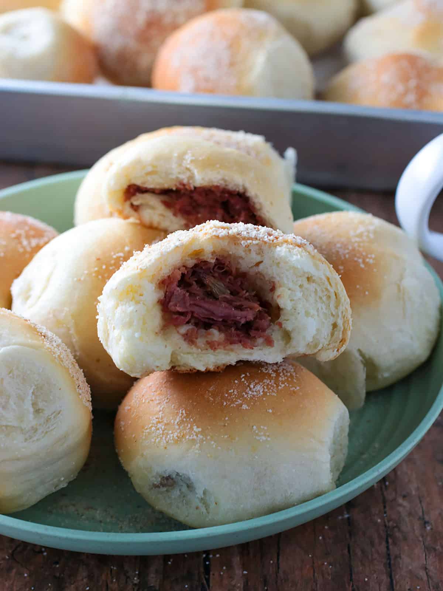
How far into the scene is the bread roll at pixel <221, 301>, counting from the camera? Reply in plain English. The camera depth at the bread roll at pixel <221, 301> is 29.0 cm.
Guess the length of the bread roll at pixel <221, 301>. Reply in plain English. Lengthwise, the bread roll at pixel <221, 301> comes in at around 7.3 cm.
